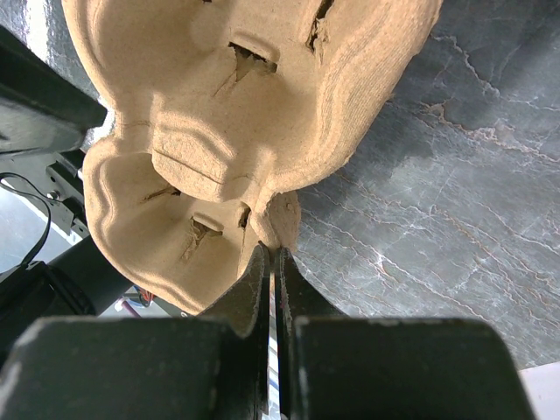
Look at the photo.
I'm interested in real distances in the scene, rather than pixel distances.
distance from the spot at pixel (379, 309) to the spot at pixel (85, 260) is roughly 23.7 cm
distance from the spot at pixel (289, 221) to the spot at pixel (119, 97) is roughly 8.2 cm
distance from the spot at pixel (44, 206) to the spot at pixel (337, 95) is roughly 38.8 cm
